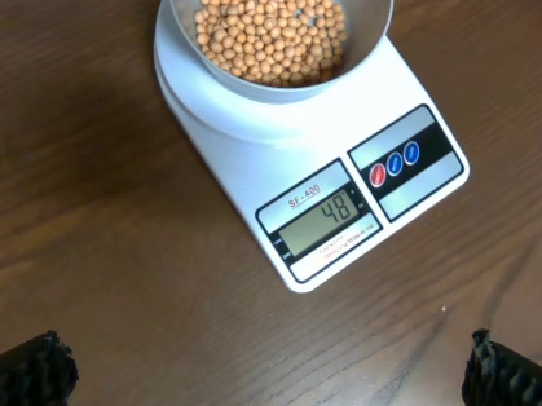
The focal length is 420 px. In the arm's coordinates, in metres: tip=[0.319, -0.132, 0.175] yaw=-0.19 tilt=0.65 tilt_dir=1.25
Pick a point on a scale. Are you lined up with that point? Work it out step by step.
Scale: pixel (334, 164)
Going straight down, the gripper lands at: (242, 320)
Offset right in the picture: about 0.056 m
Offset up in the picture: about 0.099 m
Picture right, in the arm's axes = (cos(yaw), sin(yaw)) = (cos(-0.19), sin(-0.19)) = (0.982, -0.189)
Picture up, in the arm's axes = (-sin(yaw), cos(yaw)) = (0.189, 0.982)
Move = offset right * picture right + offset up * picture up = 0.056 * (0.982, -0.189) + 0.099 * (0.189, 0.982) = (0.074, 0.087) m
New position = tip + move = (0.319, -0.132) + (0.074, 0.087) = (0.393, -0.045) m
Length of the move = sqrt(0.074^2 + 0.087^2) = 0.114 m
Lined up (within 0.02 m)? 0.114 >= 0.02, so no
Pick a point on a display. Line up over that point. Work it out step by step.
Display: pixel (334, 213)
Going straight down, the gripper lands at: (242, 320)
Offset right in the picture: about 0.057 m
Offset up in the picture: about 0.068 m
Picture right, in the arm's axes = (cos(yaw), sin(yaw)) = (cos(-0.19), sin(-0.19)) = (0.982, -0.189)
Picture up, in the arm's axes = (-sin(yaw), cos(yaw)) = (0.189, 0.982)
Move = offset right * picture right + offset up * picture up = 0.057 * (0.982, -0.189) + 0.068 * (0.189, 0.982) = (0.069, 0.056) m
New position = tip + move = (0.319, -0.132) + (0.069, 0.056) = (0.388, -0.076) m
Length of the move = sqrt(0.069^2 + 0.056^2) = 0.089 m
Lined up before the move (within 0.02 m)? 0.089 >= 0.02, so no
